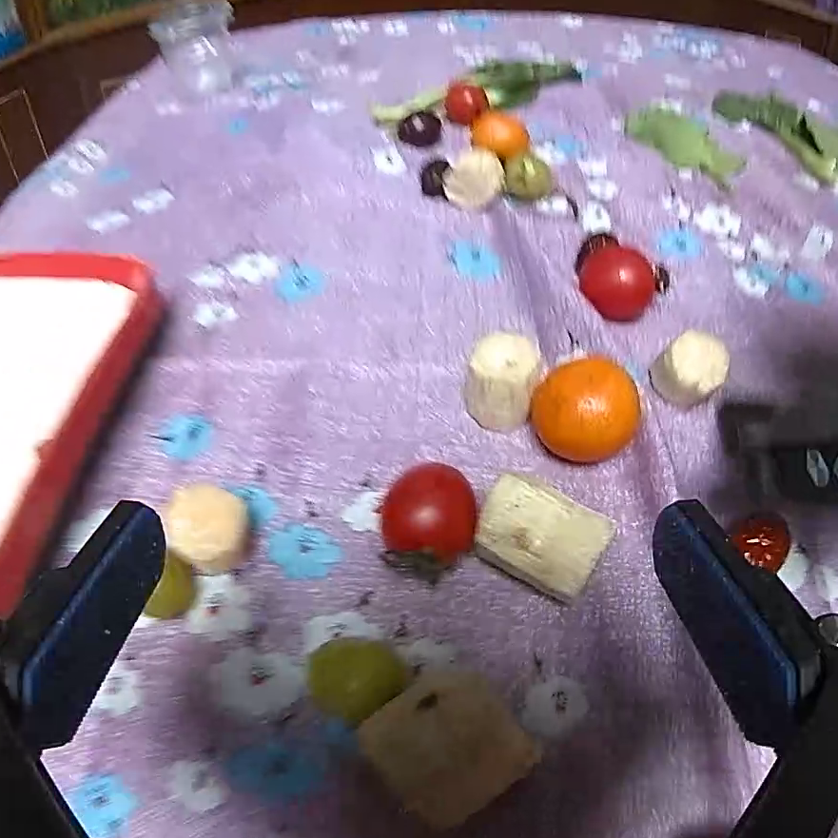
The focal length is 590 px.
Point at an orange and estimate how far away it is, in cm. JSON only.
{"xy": [585, 408], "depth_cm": 17.9}
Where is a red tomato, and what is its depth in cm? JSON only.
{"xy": [427, 510], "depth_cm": 15.8}
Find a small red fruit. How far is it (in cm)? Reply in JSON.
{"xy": [761, 538], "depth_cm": 14.9}
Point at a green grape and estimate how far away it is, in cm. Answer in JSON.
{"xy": [356, 679], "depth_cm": 12.9}
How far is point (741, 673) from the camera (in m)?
0.066
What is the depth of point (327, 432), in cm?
21.2
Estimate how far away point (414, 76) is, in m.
0.489
